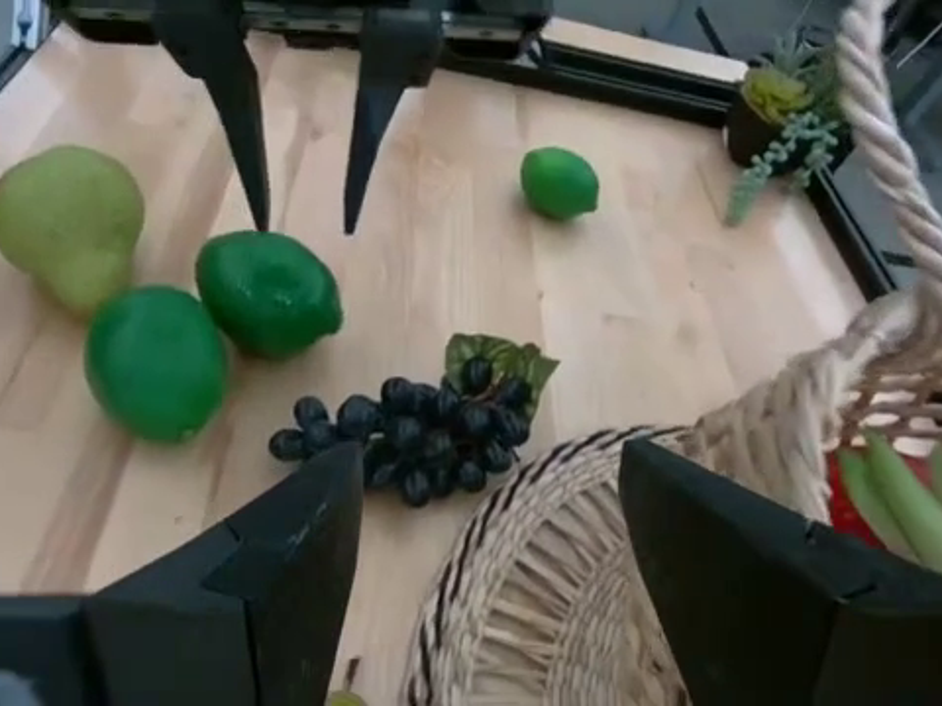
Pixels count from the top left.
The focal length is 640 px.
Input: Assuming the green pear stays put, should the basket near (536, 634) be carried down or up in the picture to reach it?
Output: Up.
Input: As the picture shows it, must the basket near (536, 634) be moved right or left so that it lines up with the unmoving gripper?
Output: Left.
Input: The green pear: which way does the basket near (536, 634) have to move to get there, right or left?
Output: Left.
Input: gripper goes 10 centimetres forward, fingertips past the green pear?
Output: No.
